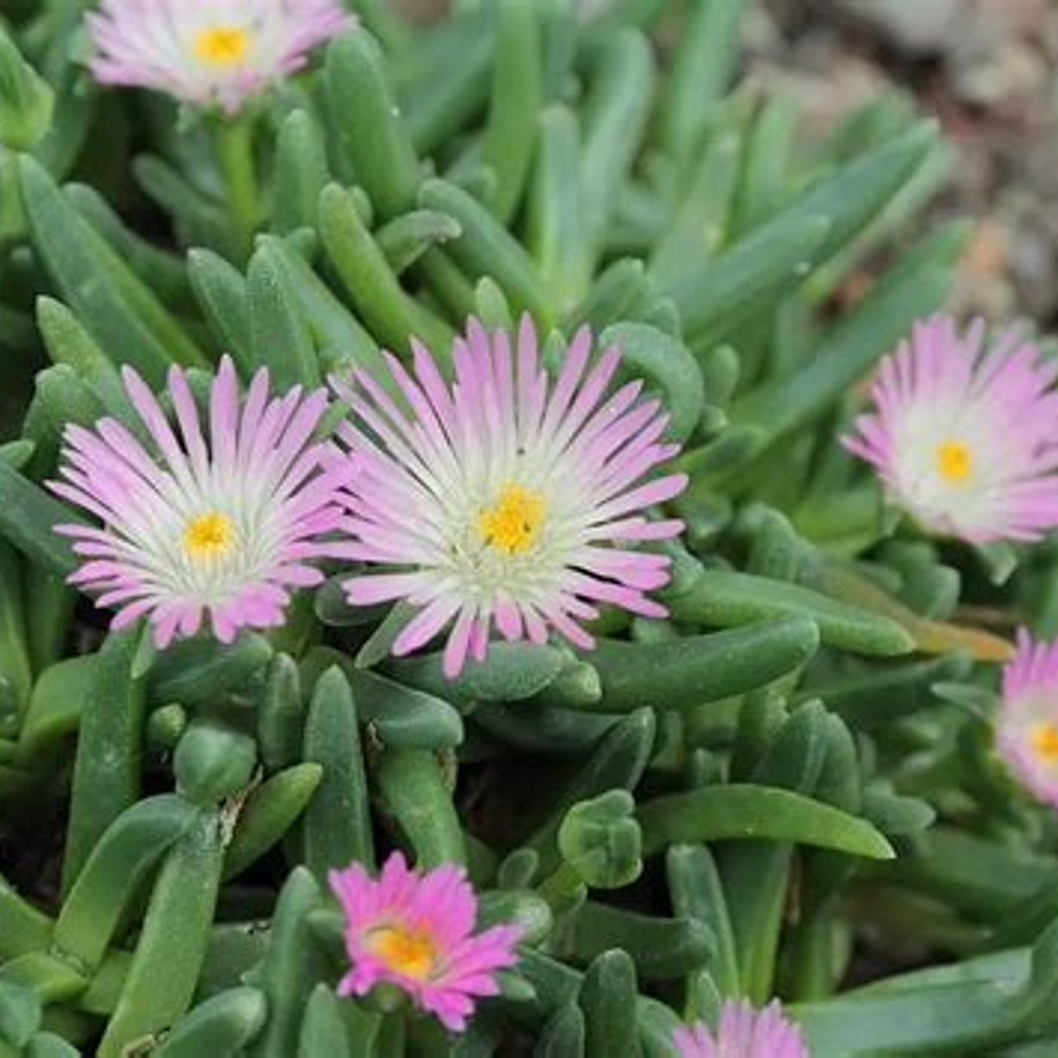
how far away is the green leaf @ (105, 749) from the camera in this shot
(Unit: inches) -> 16.2 in
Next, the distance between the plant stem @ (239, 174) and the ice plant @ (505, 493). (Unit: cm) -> 8.8 cm
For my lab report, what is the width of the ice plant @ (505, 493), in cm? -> 3.9 cm
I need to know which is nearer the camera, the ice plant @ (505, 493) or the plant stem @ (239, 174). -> the ice plant
